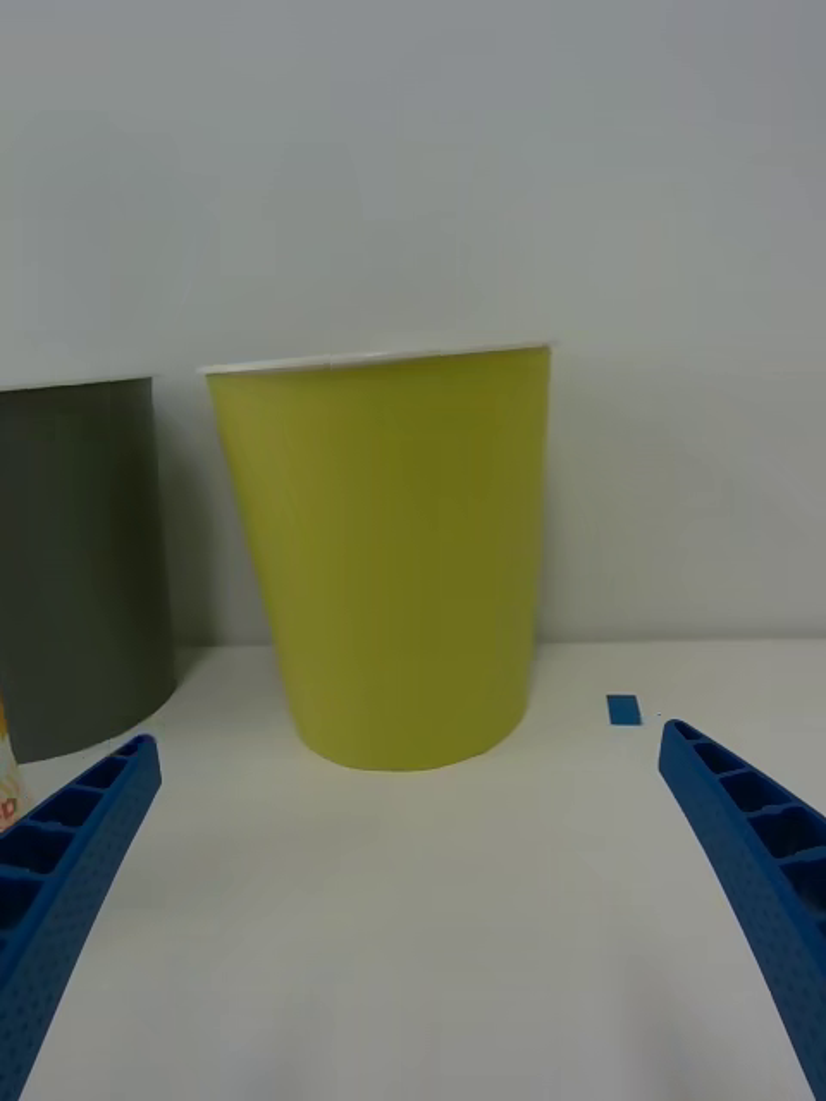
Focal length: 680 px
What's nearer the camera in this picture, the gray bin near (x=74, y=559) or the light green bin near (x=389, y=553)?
light green bin

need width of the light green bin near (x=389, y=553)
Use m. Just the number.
0.168

